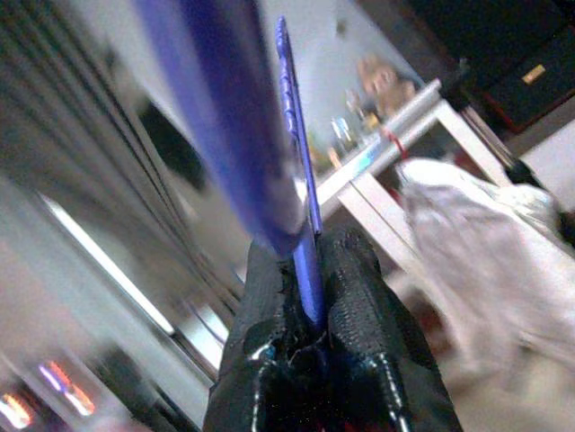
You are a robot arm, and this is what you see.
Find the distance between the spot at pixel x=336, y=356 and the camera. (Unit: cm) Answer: 6.0 centimetres
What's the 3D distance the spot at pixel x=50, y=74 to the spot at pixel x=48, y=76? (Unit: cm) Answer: 0.8 centimetres
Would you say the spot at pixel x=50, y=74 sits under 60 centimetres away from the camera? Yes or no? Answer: no
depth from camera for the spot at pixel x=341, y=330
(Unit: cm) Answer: 6.1 centimetres
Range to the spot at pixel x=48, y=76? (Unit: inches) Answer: 40.9 inches
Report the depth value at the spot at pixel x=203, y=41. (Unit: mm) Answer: 38 millimetres
